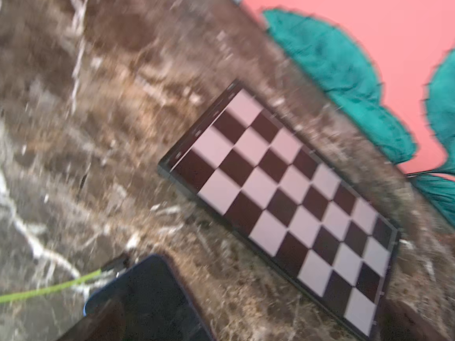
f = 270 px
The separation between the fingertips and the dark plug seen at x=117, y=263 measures 18.2 cm.
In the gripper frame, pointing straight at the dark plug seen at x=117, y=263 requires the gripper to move down.
